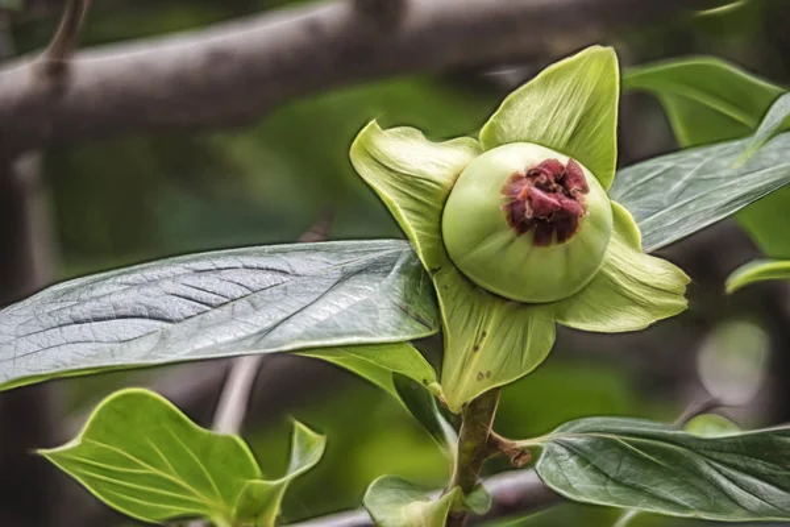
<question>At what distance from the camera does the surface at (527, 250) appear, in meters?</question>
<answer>About 0.187 m from the camera.</answer>
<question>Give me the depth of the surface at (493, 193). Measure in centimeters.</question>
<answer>Somewhere near 18.9 cm.</answer>
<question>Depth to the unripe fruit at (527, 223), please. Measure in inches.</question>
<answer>That's 7.3 in.</answer>
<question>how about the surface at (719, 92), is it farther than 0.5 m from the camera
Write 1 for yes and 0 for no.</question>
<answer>0</answer>
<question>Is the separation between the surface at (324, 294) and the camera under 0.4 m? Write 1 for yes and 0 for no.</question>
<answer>1</answer>
